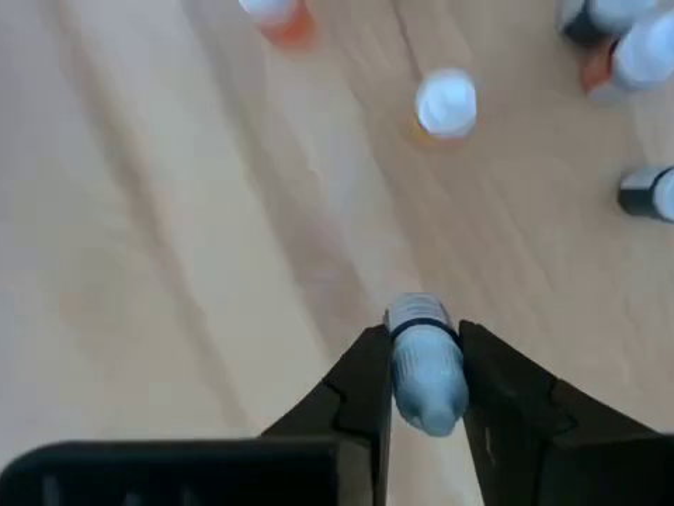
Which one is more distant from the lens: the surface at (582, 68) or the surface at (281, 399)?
I'd go with the surface at (281, 399).
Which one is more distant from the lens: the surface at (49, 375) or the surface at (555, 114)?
I'd go with the surface at (49, 375).
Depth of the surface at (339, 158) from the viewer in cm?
Roughly 16.8 centimetres from the viewpoint.
